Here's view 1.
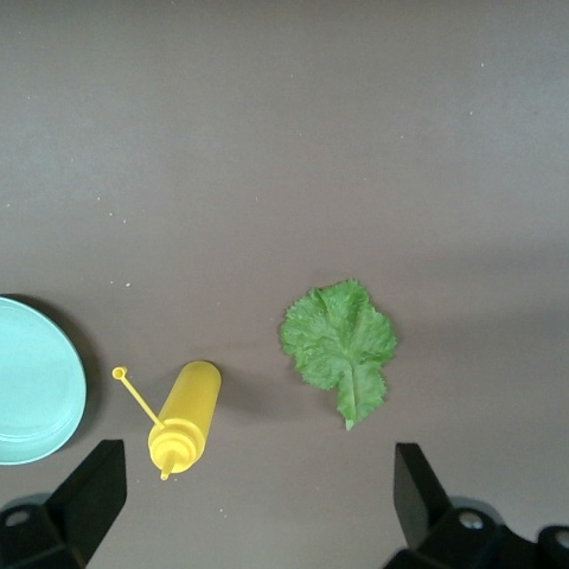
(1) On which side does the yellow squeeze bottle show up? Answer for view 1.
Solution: left
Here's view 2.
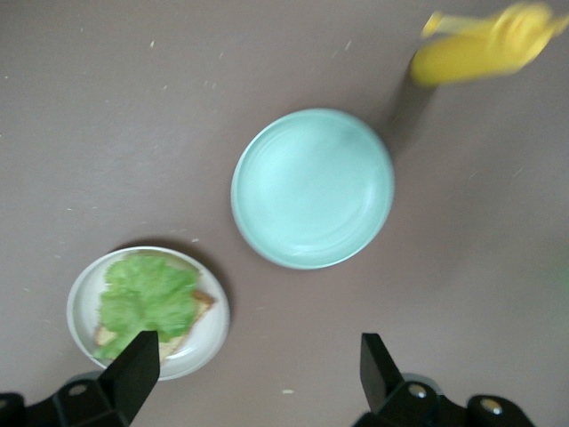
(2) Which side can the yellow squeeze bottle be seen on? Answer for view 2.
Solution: right
